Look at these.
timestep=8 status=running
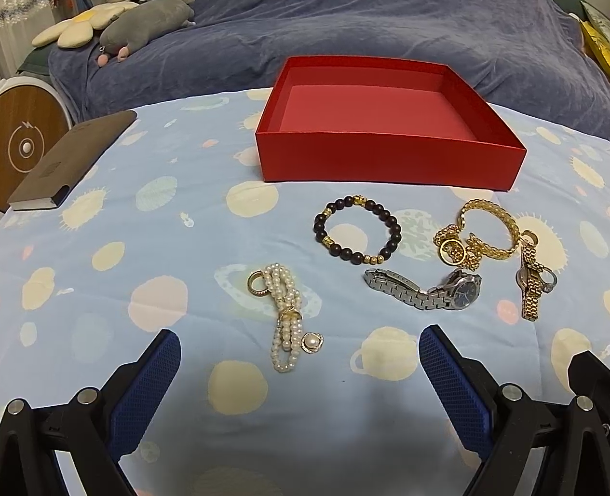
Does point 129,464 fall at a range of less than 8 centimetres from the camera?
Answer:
No
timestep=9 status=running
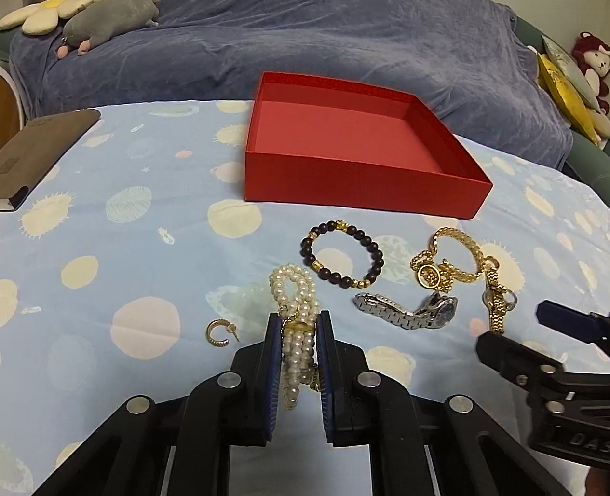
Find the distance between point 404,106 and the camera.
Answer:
Depth: 42.0 centimetres.
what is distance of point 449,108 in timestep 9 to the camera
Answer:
Estimated at 79.6 centimetres.
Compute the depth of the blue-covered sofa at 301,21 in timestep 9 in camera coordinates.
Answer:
About 89.5 centimetres.
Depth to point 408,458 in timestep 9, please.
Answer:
About 4.8 centimetres.
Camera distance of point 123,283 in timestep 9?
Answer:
About 18.3 centimetres.
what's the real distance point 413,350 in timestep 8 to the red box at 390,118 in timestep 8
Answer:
It comes to 27.6 centimetres.
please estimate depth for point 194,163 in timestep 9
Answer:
Roughly 28.3 centimetres from the viewpoint.
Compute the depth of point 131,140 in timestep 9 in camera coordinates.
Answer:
That's 30.3 centimetres.
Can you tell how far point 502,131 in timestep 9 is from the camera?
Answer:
I'd say 83.1 centimetres.
